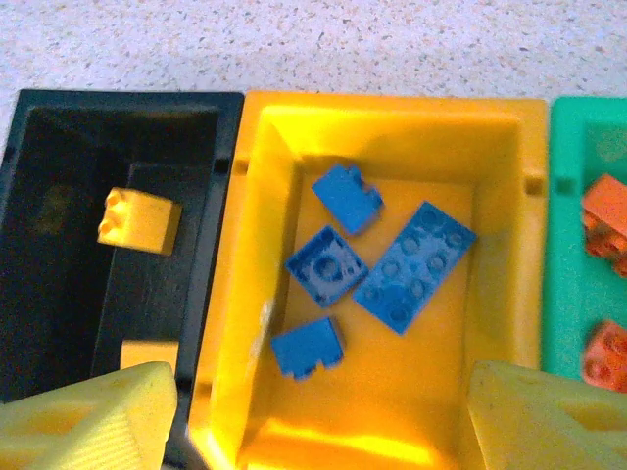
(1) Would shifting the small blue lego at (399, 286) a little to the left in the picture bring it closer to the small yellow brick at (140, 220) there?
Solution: yes
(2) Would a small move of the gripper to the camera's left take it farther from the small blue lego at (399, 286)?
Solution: yes
